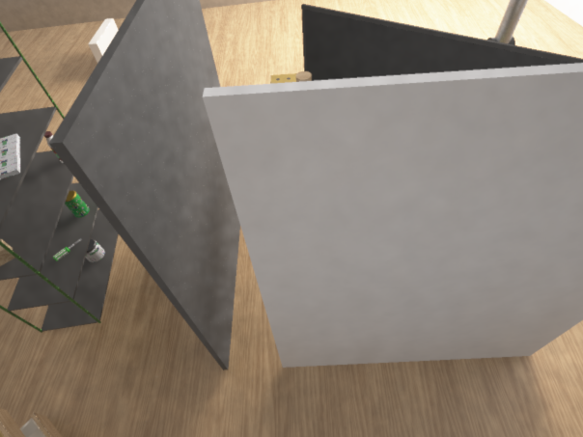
Under 40 inches from the camera, the spot at pixel <360, 64>? Yes.
Estimate the distance that separates the spot at pixel <360, 64> and the spot at pixel <460, 59>. Round it. It comes to 9 inches.
For this image, determine the depth of the spot at pixel <256, 96>. Round it. About 18 inches from the camera.
What distance is the spot at pixel <350, 42> from the camera at? Round it. I'd say 33 inches.
